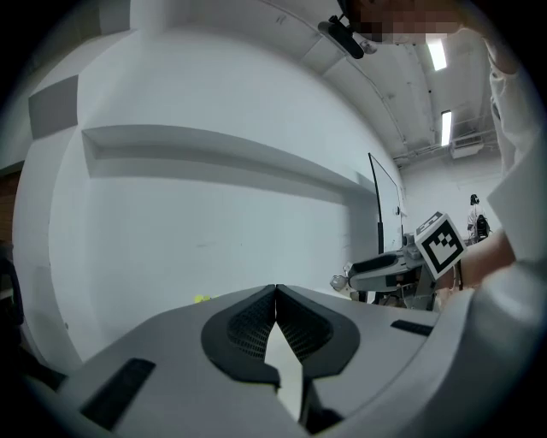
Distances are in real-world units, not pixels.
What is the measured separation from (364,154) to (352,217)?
0.780m

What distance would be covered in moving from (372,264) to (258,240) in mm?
474

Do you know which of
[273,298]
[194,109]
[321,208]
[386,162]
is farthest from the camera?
[386,162]

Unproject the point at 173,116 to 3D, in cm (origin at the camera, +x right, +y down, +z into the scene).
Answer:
(-35.1, -36.0, 31.2)

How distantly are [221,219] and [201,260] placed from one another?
0.625ft

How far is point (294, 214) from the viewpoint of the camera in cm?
72.8

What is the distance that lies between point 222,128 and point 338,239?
998 millimetres

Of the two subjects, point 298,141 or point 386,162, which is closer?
point 298,141

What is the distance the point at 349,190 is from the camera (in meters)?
1.086

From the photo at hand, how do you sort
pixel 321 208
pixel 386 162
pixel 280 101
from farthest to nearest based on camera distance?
pixel 386 162 > pixel 321 208 > pixel 280 101

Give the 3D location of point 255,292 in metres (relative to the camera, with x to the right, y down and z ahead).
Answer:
(-0.015, 0.058, 0.092)

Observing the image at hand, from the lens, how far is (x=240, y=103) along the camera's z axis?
457 millimetres

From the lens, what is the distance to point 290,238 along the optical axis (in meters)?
0.700

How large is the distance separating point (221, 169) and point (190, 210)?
22.5cm

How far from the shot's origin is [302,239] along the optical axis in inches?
29.40

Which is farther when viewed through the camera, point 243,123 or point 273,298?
point 243,123

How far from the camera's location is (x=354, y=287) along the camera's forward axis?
0.619 feet

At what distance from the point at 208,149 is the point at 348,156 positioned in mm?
1011

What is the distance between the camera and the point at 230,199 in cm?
55.2

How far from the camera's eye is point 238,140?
45.5cm

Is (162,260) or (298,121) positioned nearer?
(162,260)

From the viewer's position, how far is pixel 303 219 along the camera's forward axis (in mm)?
763

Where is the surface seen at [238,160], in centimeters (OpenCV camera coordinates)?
(-17.0, -28.5, 58.2)
